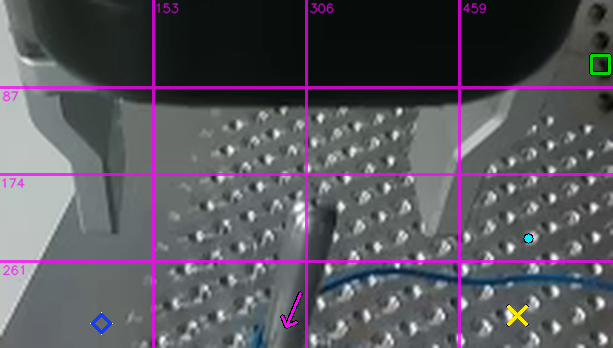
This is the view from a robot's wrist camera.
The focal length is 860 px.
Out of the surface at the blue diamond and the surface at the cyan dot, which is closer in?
the surface at the blue diamond
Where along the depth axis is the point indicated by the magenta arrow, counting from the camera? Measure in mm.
226 millimetres
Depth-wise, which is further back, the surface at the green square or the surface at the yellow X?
the surface at the green square
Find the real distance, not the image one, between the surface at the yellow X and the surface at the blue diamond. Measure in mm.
182 millimetres
